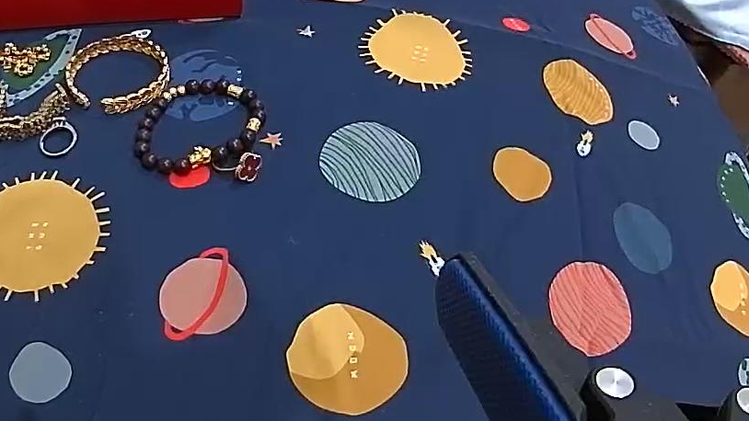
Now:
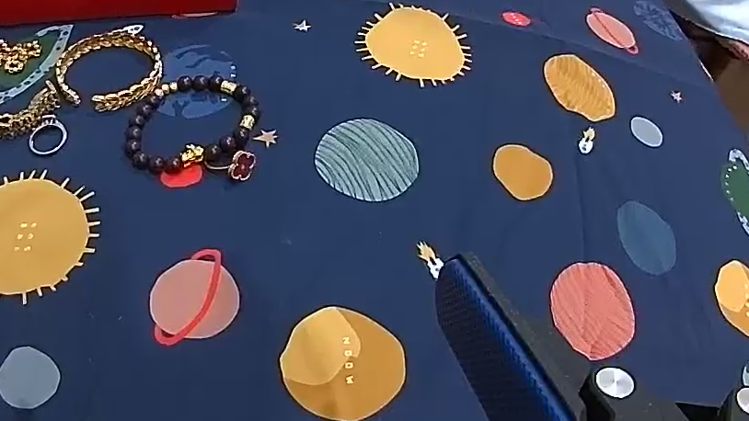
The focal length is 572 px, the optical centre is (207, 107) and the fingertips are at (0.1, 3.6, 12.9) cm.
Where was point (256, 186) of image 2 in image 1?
[262, 186]
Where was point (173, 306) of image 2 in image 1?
[182, 303]
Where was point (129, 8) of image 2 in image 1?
[136, 13]
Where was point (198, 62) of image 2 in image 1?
[205, 66]
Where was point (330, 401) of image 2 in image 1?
[335, 394]
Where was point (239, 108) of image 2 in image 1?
[246, 111]
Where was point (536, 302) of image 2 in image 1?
[535, 301]
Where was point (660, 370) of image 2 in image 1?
[657, 366]
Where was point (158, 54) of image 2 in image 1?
[166, 58]
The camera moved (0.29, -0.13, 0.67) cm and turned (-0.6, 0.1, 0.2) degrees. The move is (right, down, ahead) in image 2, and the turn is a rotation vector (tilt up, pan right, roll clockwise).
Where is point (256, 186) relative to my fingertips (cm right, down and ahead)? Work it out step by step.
Same point in image 1: (262, 186)
Lens distortion: small
Without the rotation = (262, 186) rotated by (0.6, -0.1, -0.2) degrees = (261, 180)
Parallax in y = 180 - 186 = -6 px, too small to triangulate
Depth ≈ 25.4 cm
Right of the camera = (x - centre x) * depth / focal length = (256 - 207) * 25.4 / 572 = 2.2 cm
Down from the camera = (y - centre y) * depth / focal length = (186 - 107) * 25.4 / 572 = 3.5 cm
Offset = (right, down, depth) - fingertips = (2.2, 3.5, 25.4) - (0.1, 3.6, 12.9) = (2.1, -0.1, 12.5) cm
Would the fingertips close on that exact spot? no
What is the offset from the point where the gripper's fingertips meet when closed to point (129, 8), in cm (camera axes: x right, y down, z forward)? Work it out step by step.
Same point in image 1: (136, 13)
Lens distortion: small
Without the rotation = (136, 13) rotated by (0.6, -0.1, -0.2) degrees = (135, 7)
Parallax in x = 135 - 129 = 6 px, too small to triangulate
Depth ≈ 34.3 cm
Right of the camera = (x - centre x) * depth / focal length = (129 - 207) * 34.3 / 572 = -4.7 cm
Down from the camera = (y - centre y) * depth / focal length = (8 - 107) * 34.3 / 572 = -5.9 cm
Offset = (right, down, depth) - fingertips = (-4.7, -5.9, 34.3) - (0.1, 3.6, 12.9) = (-4.8, -9.5, 21.4) cm
Would the fingertips close on that exact spot? no
